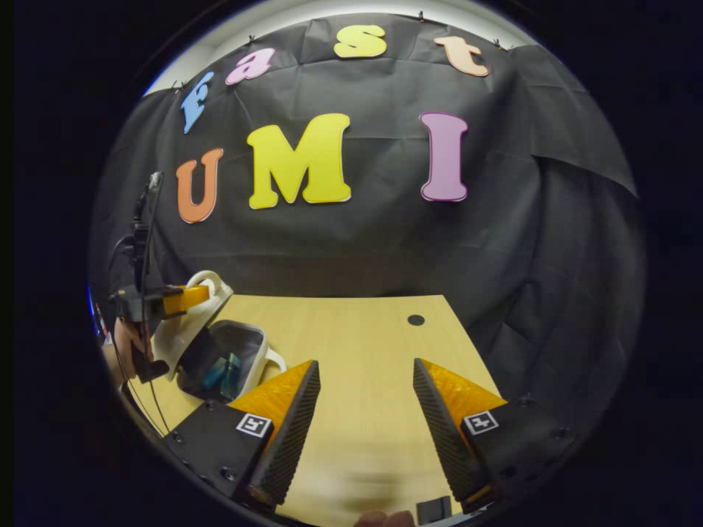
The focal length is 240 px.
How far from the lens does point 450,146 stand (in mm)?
608

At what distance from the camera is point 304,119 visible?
61.6 cm

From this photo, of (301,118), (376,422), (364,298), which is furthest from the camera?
(364,298)

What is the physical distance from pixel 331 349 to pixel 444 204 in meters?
0.581

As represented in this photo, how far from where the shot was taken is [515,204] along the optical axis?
67.5 cm

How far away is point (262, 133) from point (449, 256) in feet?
2.522

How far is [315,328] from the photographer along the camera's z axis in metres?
0.681

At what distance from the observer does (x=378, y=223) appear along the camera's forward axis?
2.354 ft

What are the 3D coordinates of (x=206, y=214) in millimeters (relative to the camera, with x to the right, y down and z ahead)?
(-528, -214, 748)

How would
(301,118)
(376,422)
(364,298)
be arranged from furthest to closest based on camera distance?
(364,298) → (301,118) → (376,422)

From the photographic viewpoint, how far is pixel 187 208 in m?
0.735

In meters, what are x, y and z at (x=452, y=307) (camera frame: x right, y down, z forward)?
(0.375, 0.176, 0.821)

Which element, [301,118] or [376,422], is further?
[301,118]

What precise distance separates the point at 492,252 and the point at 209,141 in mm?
1098

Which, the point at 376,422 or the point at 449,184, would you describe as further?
the point at 449,184

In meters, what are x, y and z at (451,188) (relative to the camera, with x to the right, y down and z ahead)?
(0.299, -0.267, 0.659)

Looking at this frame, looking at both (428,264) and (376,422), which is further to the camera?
(428,264)

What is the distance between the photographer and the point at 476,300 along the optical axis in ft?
2.654

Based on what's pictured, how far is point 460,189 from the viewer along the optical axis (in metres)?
0.658

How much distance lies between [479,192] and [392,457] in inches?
32.69

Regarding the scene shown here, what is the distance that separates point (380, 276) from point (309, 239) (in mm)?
267

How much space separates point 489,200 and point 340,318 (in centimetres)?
65.1

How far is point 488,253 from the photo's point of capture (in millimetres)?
738
